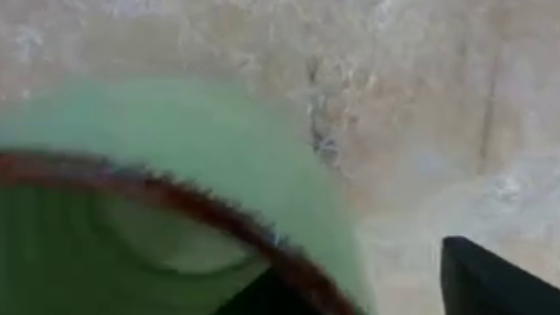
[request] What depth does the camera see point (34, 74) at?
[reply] Maybe 16.5cm.
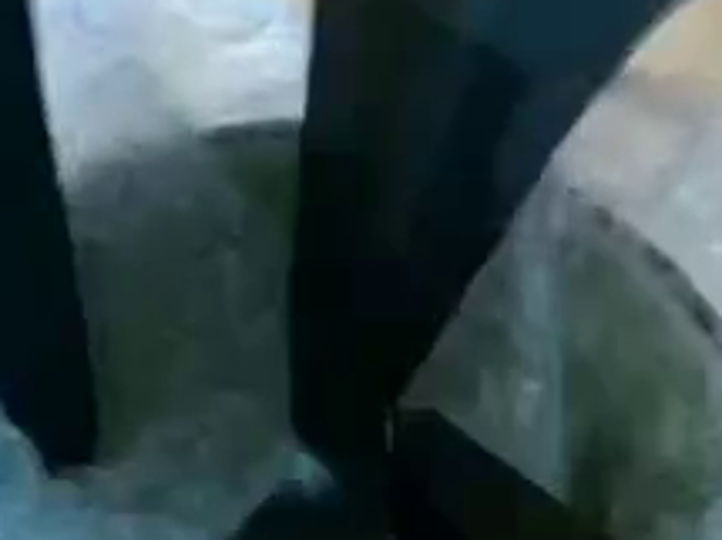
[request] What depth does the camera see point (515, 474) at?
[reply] Maybe 9.0cm.
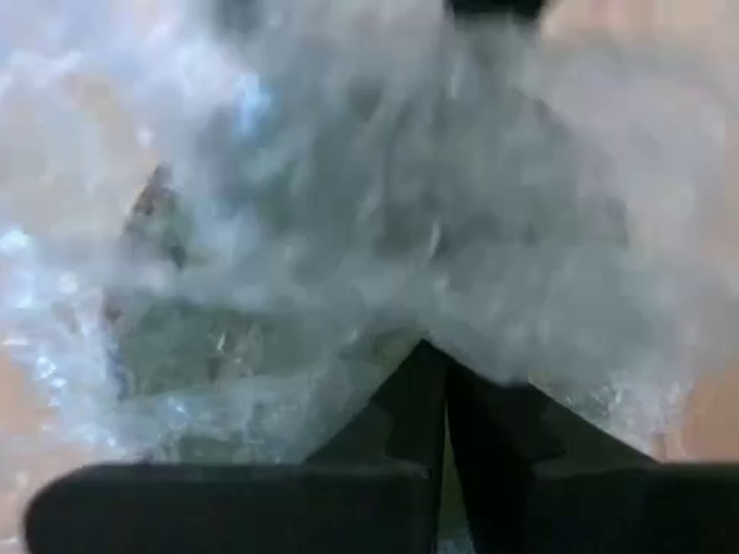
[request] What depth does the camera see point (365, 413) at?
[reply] Maybe 7.0cm.
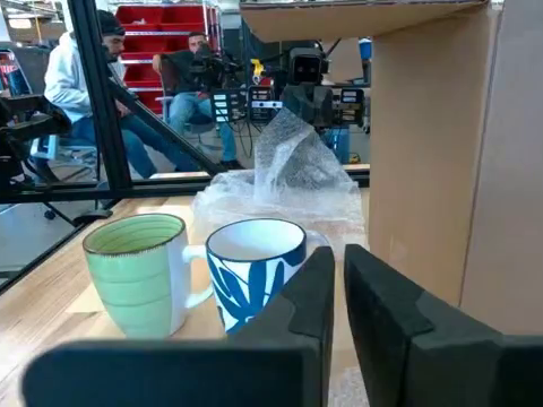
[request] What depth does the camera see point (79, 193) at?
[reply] Maybe 78.2cm.
